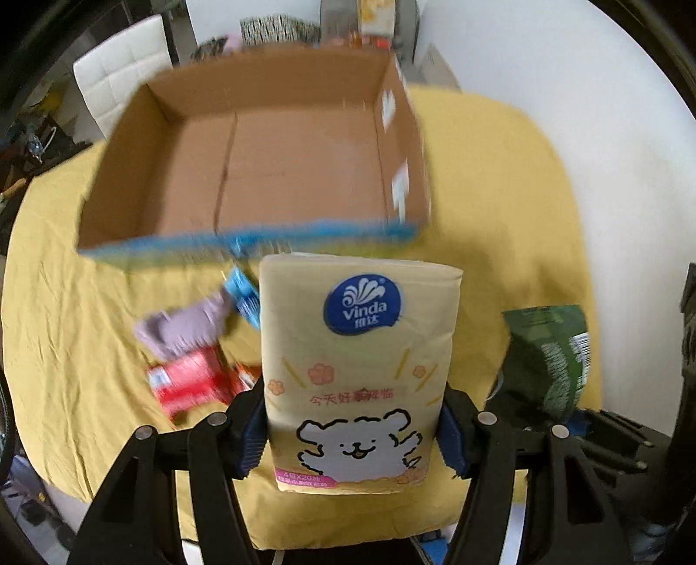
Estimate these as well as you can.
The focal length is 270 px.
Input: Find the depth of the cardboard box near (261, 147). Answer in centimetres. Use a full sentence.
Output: Measured from the camera, the cardboard box near (261, 147) is 28.3 cm away.
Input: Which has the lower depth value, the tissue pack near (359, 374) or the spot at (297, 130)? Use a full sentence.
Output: Between the tissue pack near (359, 374) and the spot at (297, 130), the one closer to the camera is the tissue pack near (359, 374).
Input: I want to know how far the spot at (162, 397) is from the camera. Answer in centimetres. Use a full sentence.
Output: Along the camera's viewing axis, the spot at (162, 397) is 20.7 cm out.
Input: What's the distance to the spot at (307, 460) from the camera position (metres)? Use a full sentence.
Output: The spot at (307, 460) lies at roughly 0.082 m from the camera.
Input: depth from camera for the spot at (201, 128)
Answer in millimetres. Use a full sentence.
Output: Seen from the camera, the spot at (201, 128) lies at a depth of 276 mm.
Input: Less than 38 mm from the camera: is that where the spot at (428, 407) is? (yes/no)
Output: no
